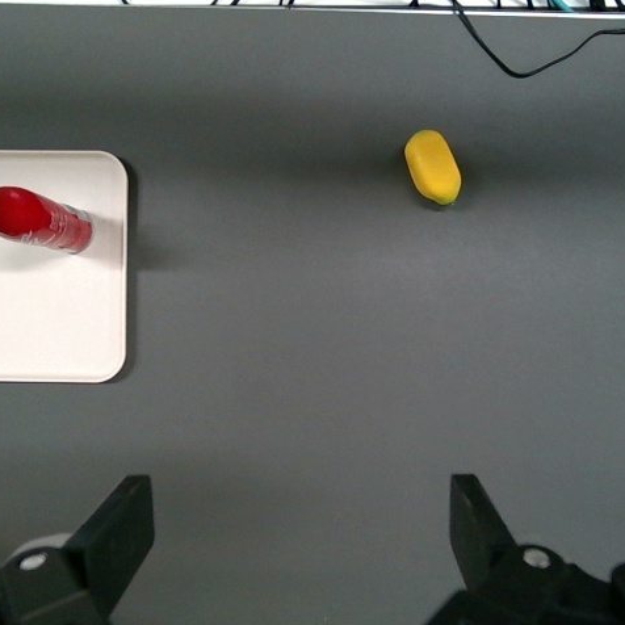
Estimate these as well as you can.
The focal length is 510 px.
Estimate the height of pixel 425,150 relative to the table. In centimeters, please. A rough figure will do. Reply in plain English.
It's 5cm up.

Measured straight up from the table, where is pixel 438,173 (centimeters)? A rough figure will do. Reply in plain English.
It's 5cm up.

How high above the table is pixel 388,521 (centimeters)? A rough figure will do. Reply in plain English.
Its height is 0cm.

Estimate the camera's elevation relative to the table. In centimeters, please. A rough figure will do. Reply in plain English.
It's 59cm up.

